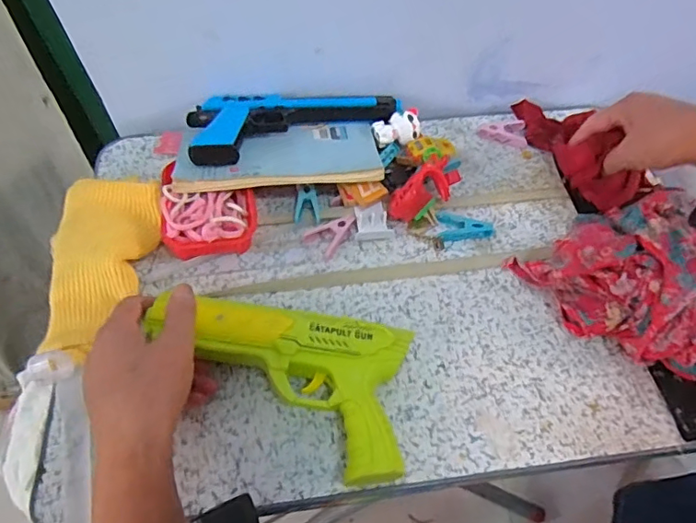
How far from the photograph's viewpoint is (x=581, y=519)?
2.416 ft

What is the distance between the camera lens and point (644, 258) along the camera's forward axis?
41.1cm

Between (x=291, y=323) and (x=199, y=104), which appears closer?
(x=291, y=323)

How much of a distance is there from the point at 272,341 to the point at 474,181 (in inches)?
11.29

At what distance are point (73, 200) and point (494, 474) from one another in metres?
0.440

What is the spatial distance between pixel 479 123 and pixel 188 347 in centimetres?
41.7

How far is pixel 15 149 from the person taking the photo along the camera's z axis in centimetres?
58.9

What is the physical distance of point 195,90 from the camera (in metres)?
0.552

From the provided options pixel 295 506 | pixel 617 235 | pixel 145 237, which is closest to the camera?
pixel 295 506

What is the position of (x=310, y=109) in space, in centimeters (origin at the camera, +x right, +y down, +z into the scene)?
(-4.0, -16.3, 56.6)

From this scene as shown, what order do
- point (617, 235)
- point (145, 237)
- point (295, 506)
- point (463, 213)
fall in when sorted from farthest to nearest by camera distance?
point (463, 213)
point (145, 237)
point (617, 235)
point (295, 506)

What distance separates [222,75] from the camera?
0.548 metres

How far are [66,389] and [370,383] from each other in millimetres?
234

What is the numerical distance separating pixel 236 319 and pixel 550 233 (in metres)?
0.314

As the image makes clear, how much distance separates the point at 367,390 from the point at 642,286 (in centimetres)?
22.4

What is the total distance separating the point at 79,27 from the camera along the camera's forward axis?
1.613 ft

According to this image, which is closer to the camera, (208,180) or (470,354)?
(470,354)

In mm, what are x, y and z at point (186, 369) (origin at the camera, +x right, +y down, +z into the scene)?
(-108, 72, 352)

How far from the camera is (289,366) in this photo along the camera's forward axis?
398mm

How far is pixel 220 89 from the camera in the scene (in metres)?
0.555

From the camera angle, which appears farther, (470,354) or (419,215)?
(419,215)

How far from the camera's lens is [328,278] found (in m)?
0.481

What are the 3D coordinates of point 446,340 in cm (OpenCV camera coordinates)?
(8.5, 6.7, 45.2)
